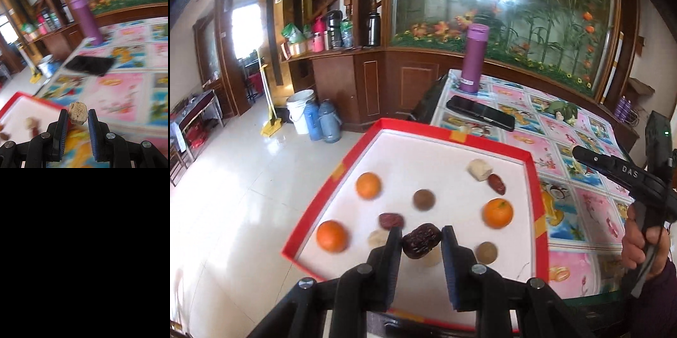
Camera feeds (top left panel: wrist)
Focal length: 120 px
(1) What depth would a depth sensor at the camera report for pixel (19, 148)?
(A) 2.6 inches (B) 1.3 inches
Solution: A
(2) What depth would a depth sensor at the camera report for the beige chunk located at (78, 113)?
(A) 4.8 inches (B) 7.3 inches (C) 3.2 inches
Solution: A
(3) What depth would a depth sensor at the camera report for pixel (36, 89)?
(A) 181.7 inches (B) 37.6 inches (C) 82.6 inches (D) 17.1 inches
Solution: C
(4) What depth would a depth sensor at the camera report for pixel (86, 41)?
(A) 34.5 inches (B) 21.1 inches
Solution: B
